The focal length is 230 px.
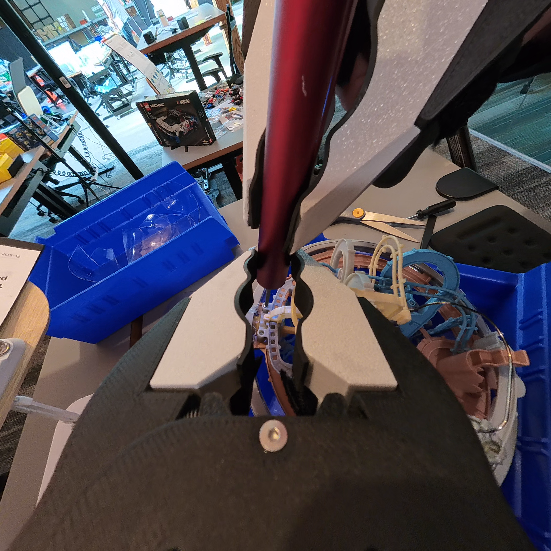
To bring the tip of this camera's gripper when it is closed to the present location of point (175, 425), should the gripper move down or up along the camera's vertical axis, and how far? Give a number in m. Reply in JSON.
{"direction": "down", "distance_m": 0.048}

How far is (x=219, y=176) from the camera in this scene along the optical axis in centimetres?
248.7

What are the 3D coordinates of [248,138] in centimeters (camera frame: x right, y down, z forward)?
(-1.1, -5.6, 9.5)

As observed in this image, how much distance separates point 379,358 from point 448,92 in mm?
79

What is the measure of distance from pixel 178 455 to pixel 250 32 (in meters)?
0.131

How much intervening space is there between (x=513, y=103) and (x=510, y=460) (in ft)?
9.932

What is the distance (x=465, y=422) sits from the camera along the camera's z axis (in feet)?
0.180

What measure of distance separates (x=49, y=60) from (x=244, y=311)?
1329 millimetres

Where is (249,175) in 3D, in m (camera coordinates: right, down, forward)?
(-0.011, -0.043, 0.100)

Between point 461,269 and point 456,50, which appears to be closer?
point 456,50

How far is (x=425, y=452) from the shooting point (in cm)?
5.0

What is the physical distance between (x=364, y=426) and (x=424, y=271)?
0.202 metres

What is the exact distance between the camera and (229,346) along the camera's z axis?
7.3cm

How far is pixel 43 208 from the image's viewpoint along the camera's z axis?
2.911 meters

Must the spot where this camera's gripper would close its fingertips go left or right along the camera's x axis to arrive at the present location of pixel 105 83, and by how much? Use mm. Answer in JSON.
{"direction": "left", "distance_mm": 3141}

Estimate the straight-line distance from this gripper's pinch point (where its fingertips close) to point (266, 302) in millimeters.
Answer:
52

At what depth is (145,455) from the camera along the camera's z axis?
0.152ft

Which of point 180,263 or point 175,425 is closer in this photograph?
point 175,425

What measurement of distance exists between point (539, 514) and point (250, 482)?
0.669ft

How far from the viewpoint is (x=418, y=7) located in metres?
0.063

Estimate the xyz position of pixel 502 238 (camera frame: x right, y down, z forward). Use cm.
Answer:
(27.0, -4.4, 27.5)

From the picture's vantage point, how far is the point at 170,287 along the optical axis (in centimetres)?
36.8

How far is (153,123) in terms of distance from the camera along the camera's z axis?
1.449m

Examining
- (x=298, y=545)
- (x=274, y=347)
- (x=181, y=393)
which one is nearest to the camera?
(x=298, y=545)

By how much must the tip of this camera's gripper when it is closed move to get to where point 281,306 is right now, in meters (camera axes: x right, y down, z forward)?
(0.004, 0.038, 0.019)

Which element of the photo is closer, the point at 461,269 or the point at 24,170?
the point at 461,269

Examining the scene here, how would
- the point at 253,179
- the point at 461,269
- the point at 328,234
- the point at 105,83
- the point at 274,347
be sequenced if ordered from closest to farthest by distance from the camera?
the point at 253,179 < the point at 274,347 < the point at 461,269 < the point at 328,234 < the point at 105,83
